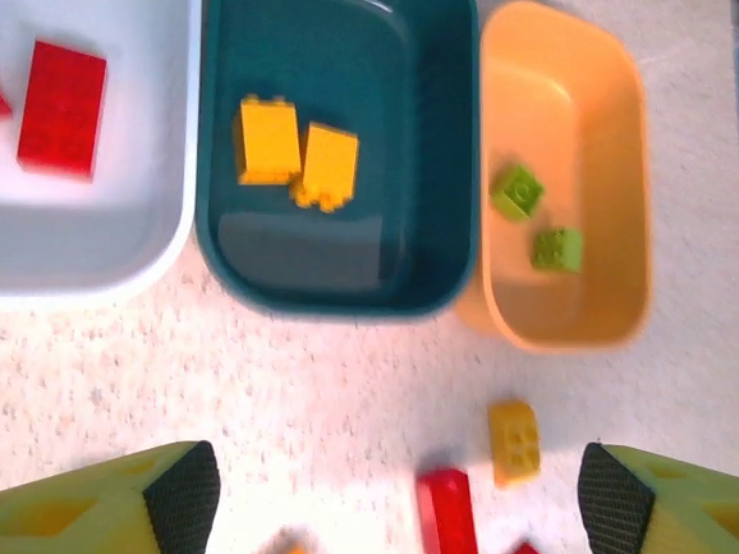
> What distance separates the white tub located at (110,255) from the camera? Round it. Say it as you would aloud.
eleven inches
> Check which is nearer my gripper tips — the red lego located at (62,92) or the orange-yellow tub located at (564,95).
the red lego
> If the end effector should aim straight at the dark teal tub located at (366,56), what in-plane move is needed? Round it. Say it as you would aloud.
left by one inch, up by two inches
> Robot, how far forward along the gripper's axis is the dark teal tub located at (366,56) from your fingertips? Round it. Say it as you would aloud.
thirteen inches
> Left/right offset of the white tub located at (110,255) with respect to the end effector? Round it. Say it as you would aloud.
left by six inches
